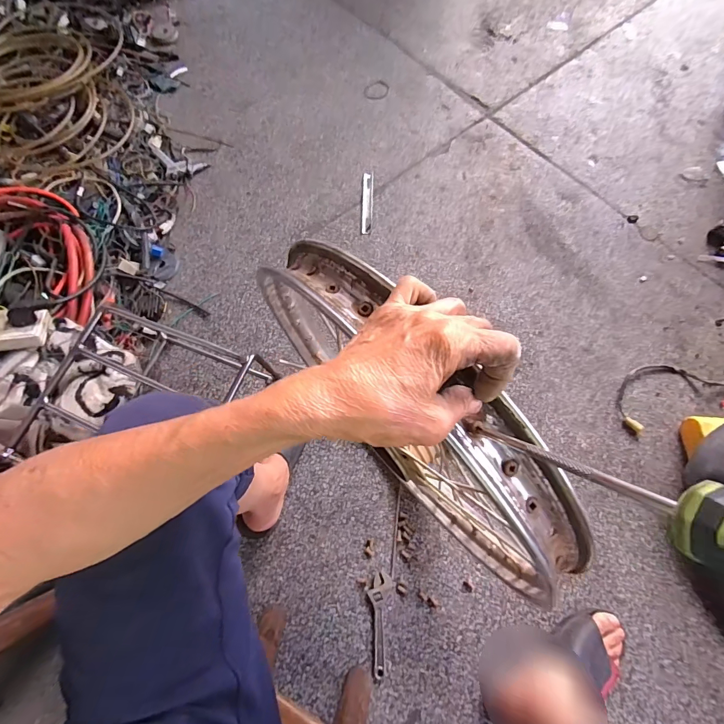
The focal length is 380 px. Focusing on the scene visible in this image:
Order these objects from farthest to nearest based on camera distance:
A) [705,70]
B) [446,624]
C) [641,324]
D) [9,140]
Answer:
[705,70] > [9,140] > [641,324] > [446,624]

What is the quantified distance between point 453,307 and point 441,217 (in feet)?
2.283

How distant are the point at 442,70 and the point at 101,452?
1228mm

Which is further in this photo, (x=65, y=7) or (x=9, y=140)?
(x=65, y=7)

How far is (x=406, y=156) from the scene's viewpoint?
0.933 metres

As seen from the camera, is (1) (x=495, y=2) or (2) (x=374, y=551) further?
(1) (x=495, y=2)

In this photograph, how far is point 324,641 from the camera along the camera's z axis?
0.614 m

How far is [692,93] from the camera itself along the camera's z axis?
101.1 centimetres

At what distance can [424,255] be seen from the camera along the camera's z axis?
2.764 feet

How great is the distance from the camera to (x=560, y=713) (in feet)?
1.809

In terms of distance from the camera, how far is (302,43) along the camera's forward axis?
1.059 metres

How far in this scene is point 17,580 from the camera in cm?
20.2

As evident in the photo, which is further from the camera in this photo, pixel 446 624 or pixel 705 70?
pixel 705 70

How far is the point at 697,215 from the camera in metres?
0.864

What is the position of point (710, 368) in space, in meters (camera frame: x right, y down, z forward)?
(0.688, 0.013, 0.759)

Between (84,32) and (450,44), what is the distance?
988 millimetres

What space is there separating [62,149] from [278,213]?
0.504 meters

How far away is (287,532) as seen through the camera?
0.660 m

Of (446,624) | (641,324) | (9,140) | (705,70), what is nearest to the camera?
(446,624)

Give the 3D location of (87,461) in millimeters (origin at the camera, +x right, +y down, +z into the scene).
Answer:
(-141, 51, 197)

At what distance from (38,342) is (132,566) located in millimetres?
585

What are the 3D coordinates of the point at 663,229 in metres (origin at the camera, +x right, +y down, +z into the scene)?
(0.675, -0.297, 0.861)

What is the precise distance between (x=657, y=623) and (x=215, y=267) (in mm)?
1020
